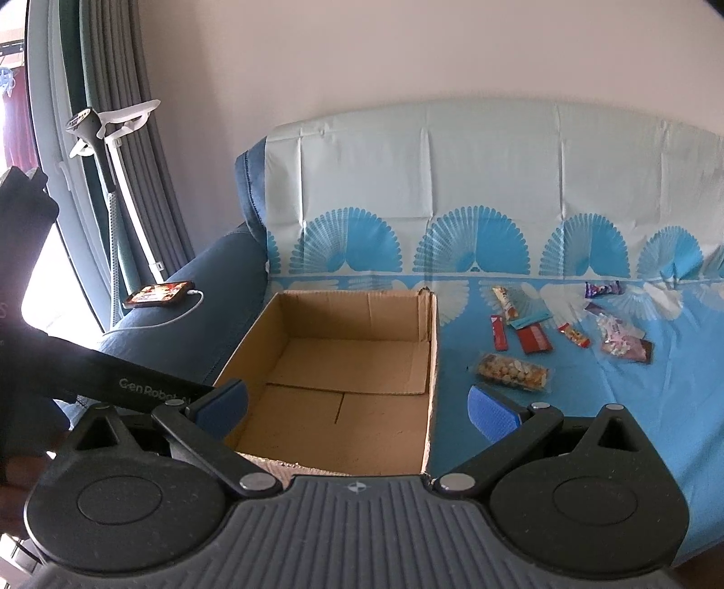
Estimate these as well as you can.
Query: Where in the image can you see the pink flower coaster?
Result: I'd need a view that shows the pink flower coaster, and this one doesn't.
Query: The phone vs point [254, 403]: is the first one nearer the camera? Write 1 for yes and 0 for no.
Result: 0
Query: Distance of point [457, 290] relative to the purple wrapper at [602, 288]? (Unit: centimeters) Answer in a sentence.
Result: I get 36.7 cm.
